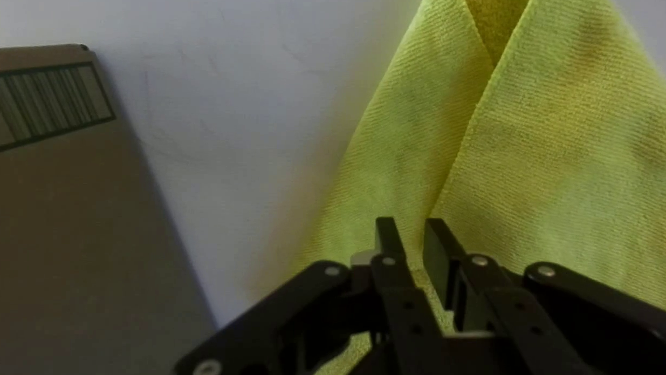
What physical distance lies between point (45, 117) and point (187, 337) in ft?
0.609

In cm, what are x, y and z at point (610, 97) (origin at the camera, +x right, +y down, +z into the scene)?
(12.6, -4.1, 17.8)

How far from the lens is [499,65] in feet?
0.606

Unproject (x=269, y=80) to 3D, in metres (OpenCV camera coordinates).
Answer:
(-0.038, -0.064, 0.238)

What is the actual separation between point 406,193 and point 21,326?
0.219 meters

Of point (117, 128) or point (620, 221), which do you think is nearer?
point (620, 221)

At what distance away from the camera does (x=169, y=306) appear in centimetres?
30.2

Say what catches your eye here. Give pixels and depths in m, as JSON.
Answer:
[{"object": "box wall", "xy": [90, 237], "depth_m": 0.250}]

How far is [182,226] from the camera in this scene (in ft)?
0.999

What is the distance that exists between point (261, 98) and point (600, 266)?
0.215 meters

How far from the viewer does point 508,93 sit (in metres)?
0.189

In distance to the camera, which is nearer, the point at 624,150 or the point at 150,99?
the point at 624,150

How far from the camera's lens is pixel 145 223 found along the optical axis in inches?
11.36

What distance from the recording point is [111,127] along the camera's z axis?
27.1 centimetres

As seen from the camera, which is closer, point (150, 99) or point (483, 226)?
point (483, 226)

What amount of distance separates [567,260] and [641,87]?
3.67 inches

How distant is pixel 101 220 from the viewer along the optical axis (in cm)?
25.8

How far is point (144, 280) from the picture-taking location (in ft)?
0.933
